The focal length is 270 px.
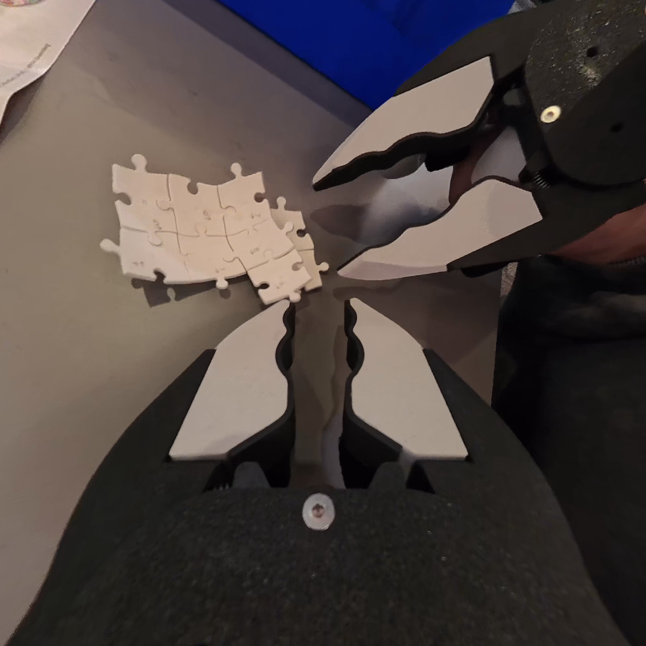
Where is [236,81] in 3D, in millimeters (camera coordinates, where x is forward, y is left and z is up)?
(178, 57, 158)

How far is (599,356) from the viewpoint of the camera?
0.632 feet

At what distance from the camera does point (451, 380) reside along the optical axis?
81 millimetres

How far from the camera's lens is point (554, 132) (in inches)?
4.20

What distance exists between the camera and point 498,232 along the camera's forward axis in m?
0.118

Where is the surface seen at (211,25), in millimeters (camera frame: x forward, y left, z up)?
(180, 74, 197)

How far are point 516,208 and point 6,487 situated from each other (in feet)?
0.752

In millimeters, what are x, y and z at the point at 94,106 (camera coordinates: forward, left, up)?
(142, 120, 113)

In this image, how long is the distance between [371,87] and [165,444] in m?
0.259

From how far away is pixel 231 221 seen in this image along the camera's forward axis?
0.147m

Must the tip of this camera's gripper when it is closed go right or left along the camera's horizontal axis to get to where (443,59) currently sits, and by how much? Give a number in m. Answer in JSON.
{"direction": "right", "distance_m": 0.055}

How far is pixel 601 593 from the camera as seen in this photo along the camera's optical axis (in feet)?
0.468

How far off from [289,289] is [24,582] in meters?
0.152

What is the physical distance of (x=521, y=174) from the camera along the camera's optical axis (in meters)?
0.118

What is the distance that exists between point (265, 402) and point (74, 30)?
0.227m

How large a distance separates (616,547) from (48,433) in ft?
0.917

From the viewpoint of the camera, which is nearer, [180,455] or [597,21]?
[180,455]

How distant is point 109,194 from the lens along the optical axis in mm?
136

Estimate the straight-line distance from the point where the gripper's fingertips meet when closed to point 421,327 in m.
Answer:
0.087

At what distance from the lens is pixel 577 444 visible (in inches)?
6.95

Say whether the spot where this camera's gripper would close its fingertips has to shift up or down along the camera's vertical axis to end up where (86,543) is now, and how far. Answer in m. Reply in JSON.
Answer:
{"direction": "down", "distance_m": 0.049}

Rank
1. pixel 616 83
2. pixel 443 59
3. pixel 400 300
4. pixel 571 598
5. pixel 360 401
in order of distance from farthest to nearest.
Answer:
pixel 400 300 > pixel 443 59 > pixel 616 83 > pixel 360 401 > pixel 571 598

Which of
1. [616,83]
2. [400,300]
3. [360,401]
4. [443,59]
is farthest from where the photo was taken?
[400,300]

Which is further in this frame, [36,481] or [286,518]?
[36,481]

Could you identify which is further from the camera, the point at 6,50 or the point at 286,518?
the point at 6,50

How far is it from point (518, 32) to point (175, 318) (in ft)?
0.640

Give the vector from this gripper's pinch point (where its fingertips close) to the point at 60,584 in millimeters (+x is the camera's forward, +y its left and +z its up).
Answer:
(-99, 41, -52)
